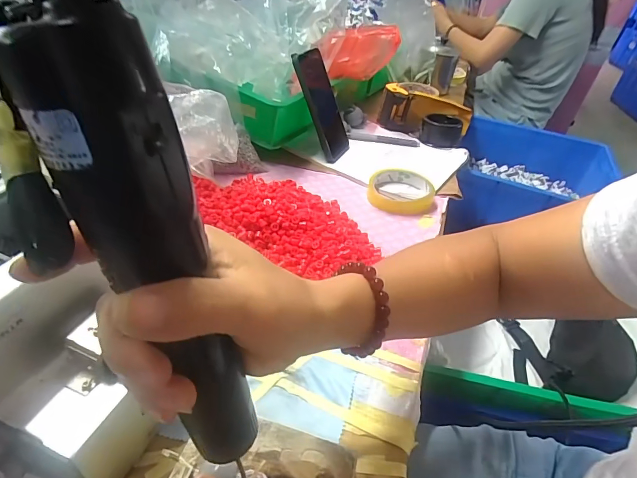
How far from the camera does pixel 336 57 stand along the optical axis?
2.303 ft

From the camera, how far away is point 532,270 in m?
0.272

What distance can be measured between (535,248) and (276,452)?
22.6cm

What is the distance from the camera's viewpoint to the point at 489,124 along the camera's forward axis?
1.367 m

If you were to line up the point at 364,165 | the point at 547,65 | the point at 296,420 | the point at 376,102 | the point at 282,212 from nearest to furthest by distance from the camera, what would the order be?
the point at 296,420 → the point at 282,212 → the point at 364,165 → the point at 376,102 → the point at 547,65

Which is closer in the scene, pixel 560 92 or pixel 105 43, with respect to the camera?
pixel 105 43

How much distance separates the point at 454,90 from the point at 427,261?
2.990 feet

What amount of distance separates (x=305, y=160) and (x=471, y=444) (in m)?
0.465

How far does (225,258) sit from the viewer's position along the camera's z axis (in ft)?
0.551

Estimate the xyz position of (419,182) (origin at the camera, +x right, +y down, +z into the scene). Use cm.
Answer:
(15.3, -8.5, 59.4)

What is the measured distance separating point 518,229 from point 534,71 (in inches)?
53.37

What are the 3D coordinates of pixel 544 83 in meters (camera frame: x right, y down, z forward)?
(0.788, -0.544, 1.374)

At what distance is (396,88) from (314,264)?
497 mm

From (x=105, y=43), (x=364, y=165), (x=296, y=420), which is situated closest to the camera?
(x=105, y=43)

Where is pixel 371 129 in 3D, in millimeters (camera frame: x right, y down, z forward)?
(105, -219, 783)

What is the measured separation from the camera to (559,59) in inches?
52.36

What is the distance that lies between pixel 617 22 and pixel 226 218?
2232 millimetres

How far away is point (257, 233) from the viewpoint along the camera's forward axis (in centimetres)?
45.7

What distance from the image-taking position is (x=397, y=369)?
1.176 ft

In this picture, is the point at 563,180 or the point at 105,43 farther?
the point at 563,180

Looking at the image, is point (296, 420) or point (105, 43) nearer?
point (105, 43)

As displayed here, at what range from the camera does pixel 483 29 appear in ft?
5.101

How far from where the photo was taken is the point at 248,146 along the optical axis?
2.006ft
